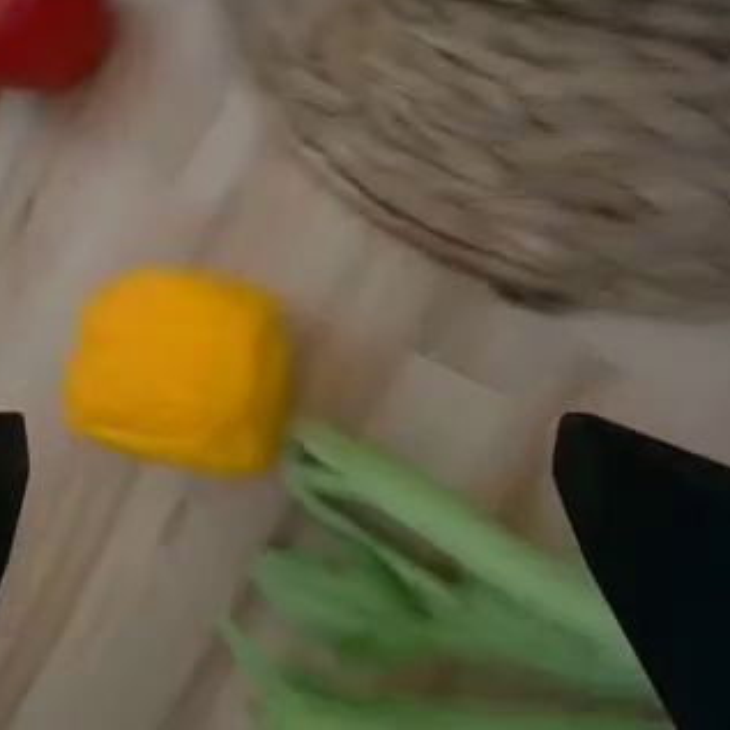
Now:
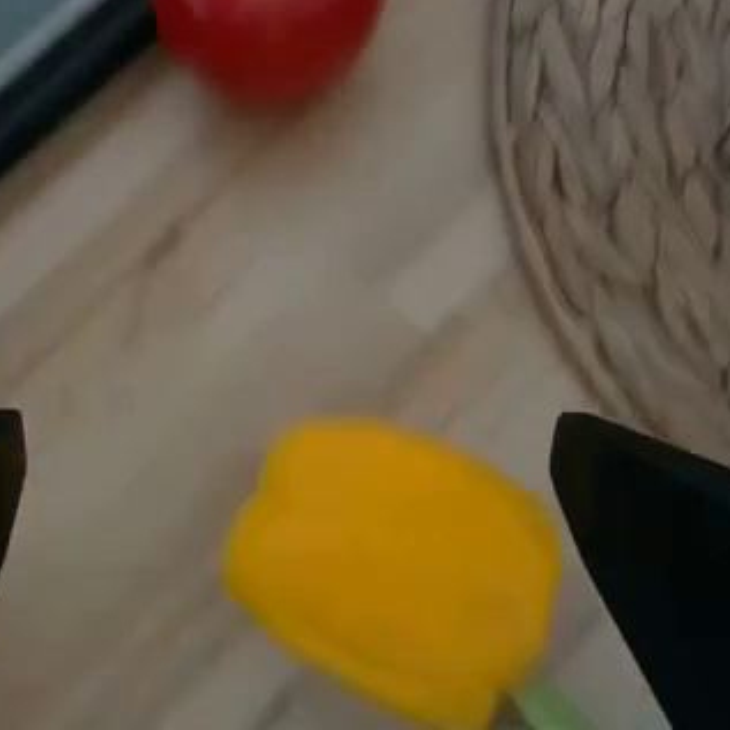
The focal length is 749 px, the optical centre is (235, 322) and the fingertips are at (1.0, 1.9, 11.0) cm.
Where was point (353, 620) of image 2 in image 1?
[134, 403]
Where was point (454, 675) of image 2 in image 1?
[208, 420]
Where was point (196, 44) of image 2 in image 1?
out of view
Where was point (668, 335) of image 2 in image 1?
[382, 133]
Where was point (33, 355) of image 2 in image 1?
out of view
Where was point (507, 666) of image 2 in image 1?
[241, 403]
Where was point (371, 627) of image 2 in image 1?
[146, 404]
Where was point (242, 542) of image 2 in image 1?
[74, 377]
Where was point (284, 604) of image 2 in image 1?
[94, 409]
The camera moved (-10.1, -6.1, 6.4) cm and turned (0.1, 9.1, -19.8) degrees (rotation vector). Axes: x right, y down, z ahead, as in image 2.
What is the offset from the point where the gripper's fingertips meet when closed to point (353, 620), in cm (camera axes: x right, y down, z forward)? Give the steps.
Same point in image 1: (134, 403)
Lens distortion: small
Without the rotation = (134, 403) rotated by (-0.1, -9.1, 19.8) degrees = (-11, 346)
Parallax in x = -11 - 353 = -364 px
Pixels from centre = -11 - 235 = -246 px
Depth = (focal length · move right - pixels from centre · move ahead) / parallax = (749 · (-10.1) - (-246) · 6.4) / (-364) = (-7564.9 - (-1574.4)) / (-364) = -5990.5 / (-364) = 16.5 cm
Right of the camera = (x - centre x) · depth / focal length = (353 - 235) · 16.5 / 749 = 2.6 cm
Down from the camera = (y - centre y) · depth / focal length = (620 - 322) · 16.5 / 749 = 6.6 cm
From the fingertips = (right, down, depth) - fingertips = (2.6, 6.6, 16.5) - (1.0, 1.9, 11.0) = (1.6, 4.7, 5.5) cm
Is that point where the fingertips would close? no
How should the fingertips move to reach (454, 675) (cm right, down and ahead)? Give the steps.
Same point in image 1: (208, 420)
Lens distortion: small
Without the rotation = (208, 420) rotated by (-0.1, -9.1, 19.8) degrees = (57, 388)
Parallax in x = 57 - 454 = -397 px
Pixels from centre = 57 - 235 = -178 px
Depth = (focal length · move right - pixels from centre · move ahead) / parallax = (749 · (-10.1) - (-178) · 6.4) / (-397) = (-7564.9 - (-1139.2)) / (-397) = -6425.7 / (-397) = 16.2 cm
Right of the camera = (x - centre x) · depth / focal length = (454 - 235) · 16.2 / 749 = 4.7 cm
Down from the camera = (y - centre y) · depth / focal length = (675 - 322) · 16.2 / 749 = 7.6 cm
From the fingertips = (right, down, depth) - fingertips = (4.7, 7.6, 16.2) - (1.0, 1.9, 11.0) = (3.7, 5.7, 5.2) cm
Is that point where the fingertips would close? no
